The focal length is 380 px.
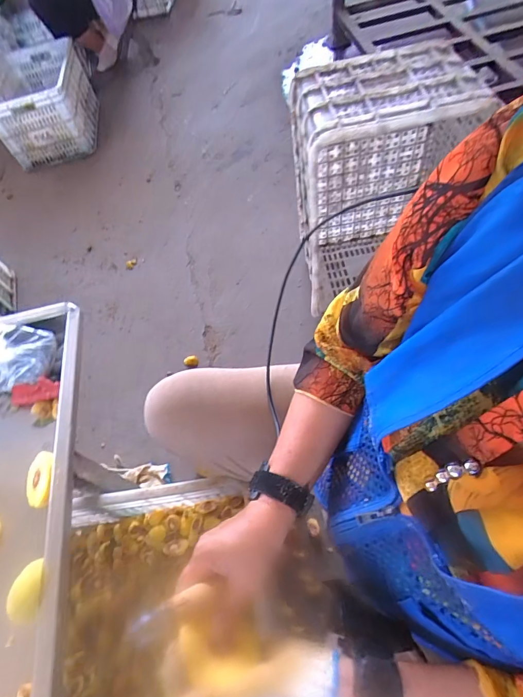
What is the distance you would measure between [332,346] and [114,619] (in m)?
0.63

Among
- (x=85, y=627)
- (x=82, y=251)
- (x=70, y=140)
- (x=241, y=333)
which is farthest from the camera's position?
(x=70, y=140)

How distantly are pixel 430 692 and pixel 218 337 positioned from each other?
36.35 inches

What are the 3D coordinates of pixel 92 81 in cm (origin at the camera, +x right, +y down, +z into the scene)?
(-89.7, -141.5, 204.1)

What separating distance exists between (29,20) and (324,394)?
2663mm

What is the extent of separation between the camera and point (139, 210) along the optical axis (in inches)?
56.91

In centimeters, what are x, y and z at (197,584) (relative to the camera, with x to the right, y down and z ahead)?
(-5.5, 20.2, 33.0)

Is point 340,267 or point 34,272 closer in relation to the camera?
point 340,267

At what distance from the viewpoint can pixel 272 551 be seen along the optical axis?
0.34 m

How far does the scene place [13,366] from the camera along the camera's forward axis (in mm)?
592

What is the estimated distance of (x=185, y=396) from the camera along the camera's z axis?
52.6 cm

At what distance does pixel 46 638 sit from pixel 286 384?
39.6cm

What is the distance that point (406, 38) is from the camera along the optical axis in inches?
68.61

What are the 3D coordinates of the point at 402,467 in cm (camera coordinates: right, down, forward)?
(9.6, 8.1, 26.2)

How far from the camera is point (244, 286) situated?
1.23 meters

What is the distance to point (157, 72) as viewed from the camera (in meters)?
2.30

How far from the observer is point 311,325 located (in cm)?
112.5

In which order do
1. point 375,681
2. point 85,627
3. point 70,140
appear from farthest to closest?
point 70,140 → point 85,627 → point 375,681

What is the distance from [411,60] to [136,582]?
3.688 ft

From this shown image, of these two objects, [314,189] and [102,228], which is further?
[102,228]

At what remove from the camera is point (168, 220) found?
142.9 centimetres

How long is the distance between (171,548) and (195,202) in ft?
3.96
